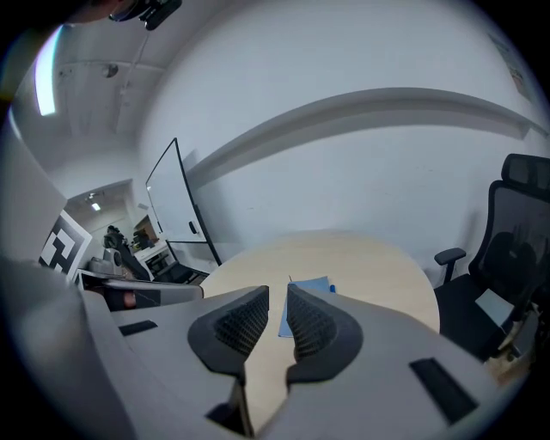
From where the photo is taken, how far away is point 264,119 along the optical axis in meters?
0.666

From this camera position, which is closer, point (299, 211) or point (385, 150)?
point (385, 150)

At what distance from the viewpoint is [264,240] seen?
119.0cm

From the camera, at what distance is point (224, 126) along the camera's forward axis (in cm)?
78.9

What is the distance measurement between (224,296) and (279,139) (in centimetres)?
97.0

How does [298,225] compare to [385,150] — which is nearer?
[385,150]

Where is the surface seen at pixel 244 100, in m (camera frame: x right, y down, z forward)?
(-0.215, -0.785, 0.667)

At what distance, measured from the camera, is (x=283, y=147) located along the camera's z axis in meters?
0.838

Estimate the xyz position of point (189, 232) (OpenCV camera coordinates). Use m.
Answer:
(-0.863, 0.125, 1.139)

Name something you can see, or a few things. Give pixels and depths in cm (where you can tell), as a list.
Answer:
- notebook (313,285)
- stand (177,206): 110.6 cm

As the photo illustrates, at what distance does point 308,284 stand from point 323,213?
1.827 feet

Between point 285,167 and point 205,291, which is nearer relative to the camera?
point 205,291

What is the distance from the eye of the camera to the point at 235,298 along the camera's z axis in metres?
0.079

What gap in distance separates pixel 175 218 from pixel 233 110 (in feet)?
3.918

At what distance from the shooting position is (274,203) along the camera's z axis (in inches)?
39.97

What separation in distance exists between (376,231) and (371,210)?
15.4cm

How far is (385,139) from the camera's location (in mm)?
560

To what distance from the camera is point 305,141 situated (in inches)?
30.09
